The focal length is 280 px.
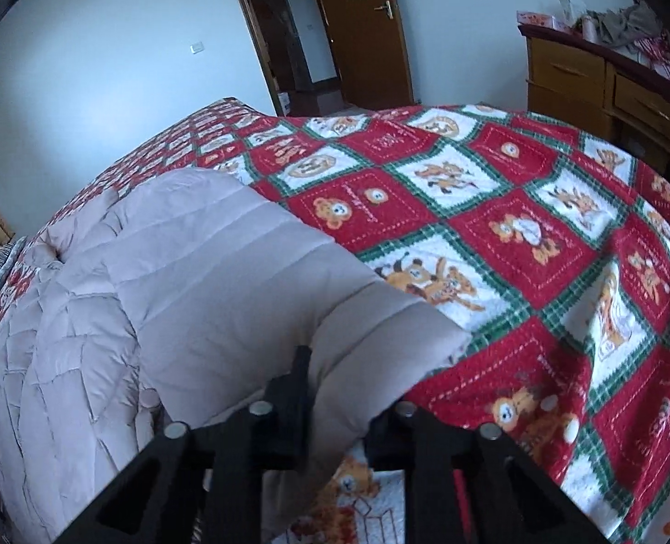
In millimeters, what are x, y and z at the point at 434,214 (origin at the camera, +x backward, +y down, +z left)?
(-193, -43, -72)

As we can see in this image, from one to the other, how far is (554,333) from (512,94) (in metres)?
1.71

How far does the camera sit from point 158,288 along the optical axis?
170 millimetres

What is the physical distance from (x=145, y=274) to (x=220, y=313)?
9.0 centimetres

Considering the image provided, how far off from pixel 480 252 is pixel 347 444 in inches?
5.77

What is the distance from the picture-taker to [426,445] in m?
0.06

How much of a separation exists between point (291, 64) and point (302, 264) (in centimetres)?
409.6

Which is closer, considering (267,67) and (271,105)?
(267,67)

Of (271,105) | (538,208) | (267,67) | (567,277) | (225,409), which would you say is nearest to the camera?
(225,409)

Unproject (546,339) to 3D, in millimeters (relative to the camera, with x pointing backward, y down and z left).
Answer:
(-122, 36, -119)

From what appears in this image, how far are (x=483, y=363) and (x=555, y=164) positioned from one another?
25.8 cm

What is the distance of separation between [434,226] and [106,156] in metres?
2.51

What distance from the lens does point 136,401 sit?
12.5 cm

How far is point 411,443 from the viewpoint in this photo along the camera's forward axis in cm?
6.6

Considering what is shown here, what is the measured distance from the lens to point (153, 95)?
151.2 centimetres

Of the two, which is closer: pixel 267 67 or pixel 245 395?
pixel 245 395

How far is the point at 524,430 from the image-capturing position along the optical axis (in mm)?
96

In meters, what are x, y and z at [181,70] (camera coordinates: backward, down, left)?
(-1.508, -1.568, 1.162)

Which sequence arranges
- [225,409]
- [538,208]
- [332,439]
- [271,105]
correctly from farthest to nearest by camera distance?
[271,105], [538,208], [225,409], [332,439]

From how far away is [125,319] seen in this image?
15.9 cm

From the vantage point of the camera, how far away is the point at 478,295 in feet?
0.49

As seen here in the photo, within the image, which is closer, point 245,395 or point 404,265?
point 245,395

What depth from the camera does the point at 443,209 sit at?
0.19 meters
